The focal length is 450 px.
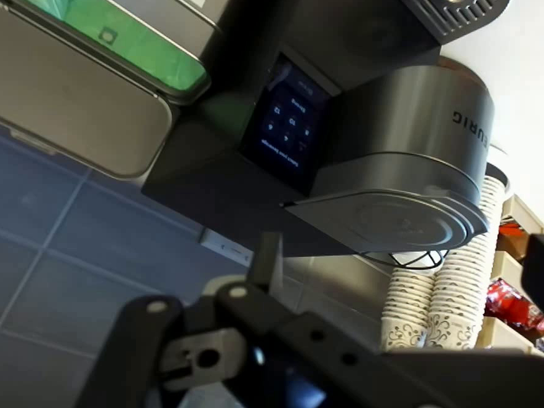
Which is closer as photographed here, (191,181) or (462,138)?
(462,138)

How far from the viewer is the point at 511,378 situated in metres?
0.08

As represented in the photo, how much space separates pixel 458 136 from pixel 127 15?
1.094ft

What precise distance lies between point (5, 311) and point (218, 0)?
45.7 centimetres

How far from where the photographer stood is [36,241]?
616 millimetres

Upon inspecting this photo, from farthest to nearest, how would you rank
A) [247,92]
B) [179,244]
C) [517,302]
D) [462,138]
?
[517,302] → [179,244] → [247,92] → [462,138]

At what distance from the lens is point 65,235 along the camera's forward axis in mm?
632

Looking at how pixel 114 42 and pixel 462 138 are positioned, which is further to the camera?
pixel 114 42

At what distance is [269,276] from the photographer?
0.13m

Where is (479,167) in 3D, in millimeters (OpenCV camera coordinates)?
(171, -30, 357)

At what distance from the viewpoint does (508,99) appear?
25.52 inches

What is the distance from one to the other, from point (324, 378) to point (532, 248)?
10.5 centimetres

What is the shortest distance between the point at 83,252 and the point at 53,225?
50mm

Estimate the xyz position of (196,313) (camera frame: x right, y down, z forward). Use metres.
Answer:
(-0.019, 0.028, 0.116)

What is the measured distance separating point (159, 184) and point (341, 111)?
0.709 ft

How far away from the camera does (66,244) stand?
63.2 cm

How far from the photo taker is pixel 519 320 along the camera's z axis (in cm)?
91.8

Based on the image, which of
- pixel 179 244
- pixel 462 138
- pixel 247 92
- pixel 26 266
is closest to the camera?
pixel 462 138

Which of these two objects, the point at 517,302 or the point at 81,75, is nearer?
the point at 81,75

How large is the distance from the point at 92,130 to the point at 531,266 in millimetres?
501

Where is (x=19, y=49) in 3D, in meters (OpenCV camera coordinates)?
(-0.263, -0.162, 0.501)

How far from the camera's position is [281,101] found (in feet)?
1.31

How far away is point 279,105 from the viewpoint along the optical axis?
39.6 centimetres
